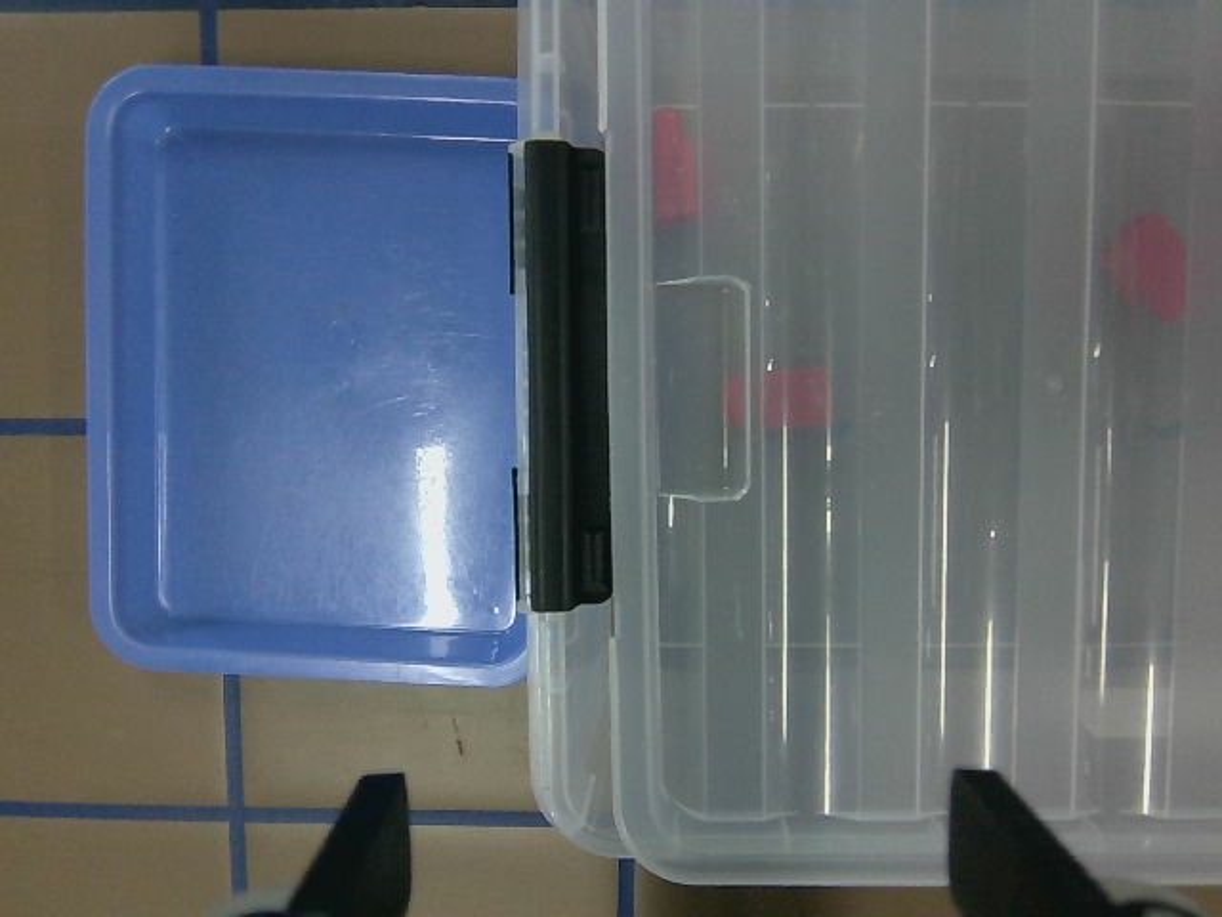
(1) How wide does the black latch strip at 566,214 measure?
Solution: 2.9 cm
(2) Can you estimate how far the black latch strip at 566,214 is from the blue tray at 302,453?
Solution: 26.1 cm
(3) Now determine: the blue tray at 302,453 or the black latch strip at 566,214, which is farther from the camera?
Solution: The blue tray
